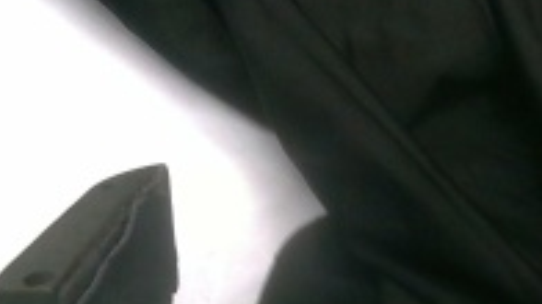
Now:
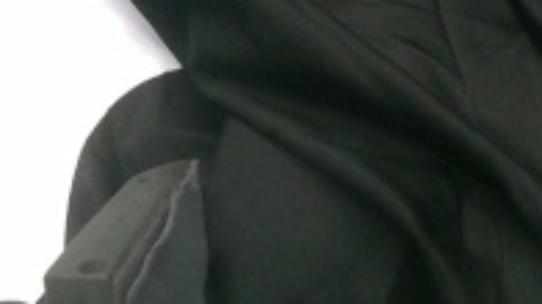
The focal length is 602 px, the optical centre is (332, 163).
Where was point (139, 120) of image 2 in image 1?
[296, 270]
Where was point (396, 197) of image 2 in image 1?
out of view
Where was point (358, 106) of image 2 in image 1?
[497, 265]
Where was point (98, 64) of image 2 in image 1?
[248, 206]
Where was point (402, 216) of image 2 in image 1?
out of view
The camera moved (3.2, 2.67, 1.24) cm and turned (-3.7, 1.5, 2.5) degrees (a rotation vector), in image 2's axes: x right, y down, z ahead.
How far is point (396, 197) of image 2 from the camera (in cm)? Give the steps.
Match in image 1: out of view, so can't triangulate
Depth ≈ 11.7 cm
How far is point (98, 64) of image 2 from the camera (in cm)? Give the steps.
Match in image 1: (248, 206)
Lens distortion: small
Without the rotation = (248, 206) rotated by (3.7, -1.5, -2.5) degrees = (233, 171)
Parallax in x = 233 − 98 = 135 px
Pixels from centre = 233 − 332 = -99 px
Depth = (focal length × move right − pixels from centre × move ahead) ÷ parallax = (602 × 3.2 − (-99) × 1.24) ÷ 135 = (1926.4 − (-122.76)) ÷ 135 = 2049.16 ÷ 135 = 15.2 cm
